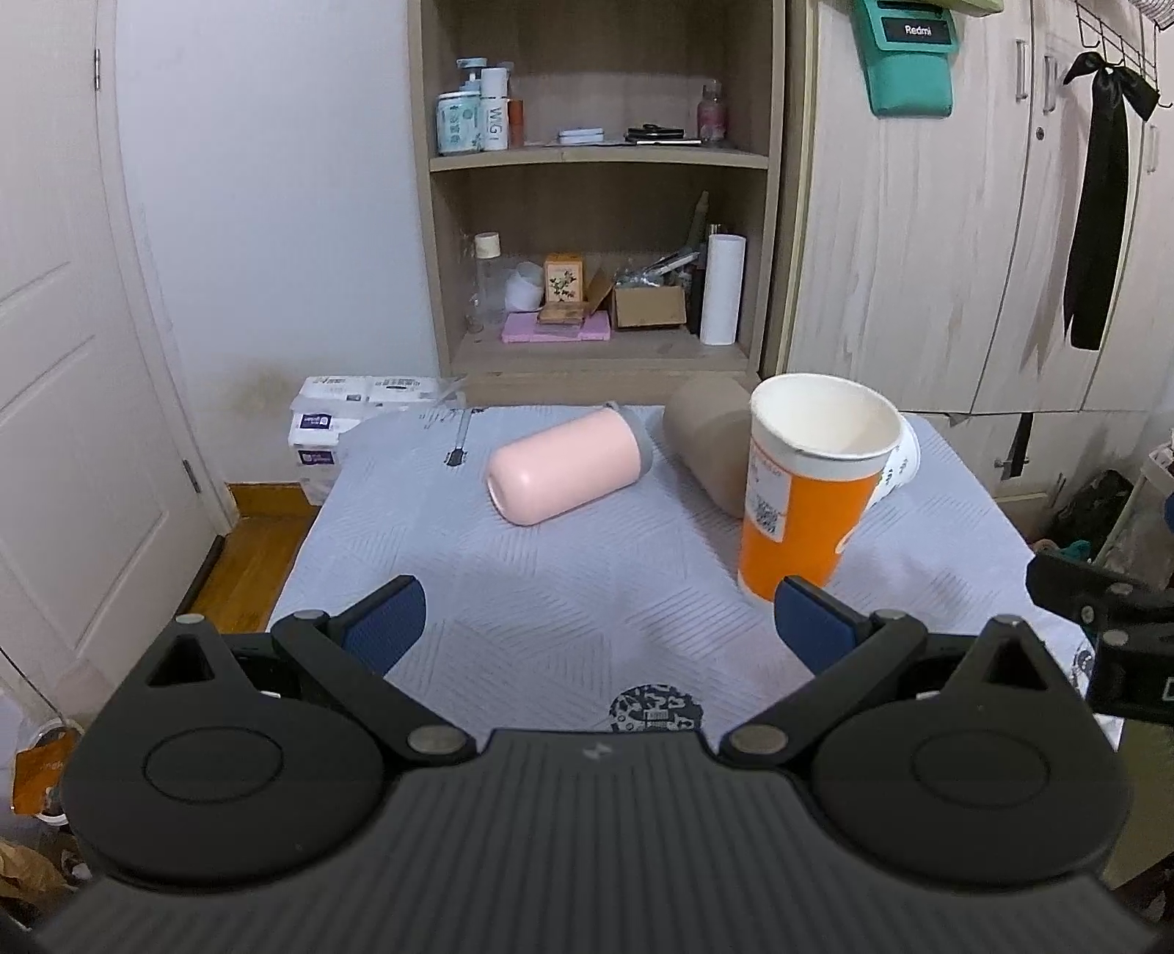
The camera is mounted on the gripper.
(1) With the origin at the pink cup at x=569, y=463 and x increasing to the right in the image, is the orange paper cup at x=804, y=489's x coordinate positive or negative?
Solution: Positive
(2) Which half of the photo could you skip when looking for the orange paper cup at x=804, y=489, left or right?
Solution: Left
